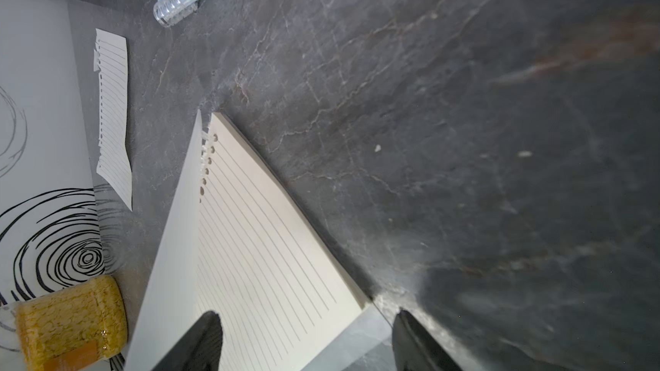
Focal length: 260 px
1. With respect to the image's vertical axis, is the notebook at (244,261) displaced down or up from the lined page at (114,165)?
Down
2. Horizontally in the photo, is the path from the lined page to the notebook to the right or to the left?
Right
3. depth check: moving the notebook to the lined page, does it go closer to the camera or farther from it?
Farther
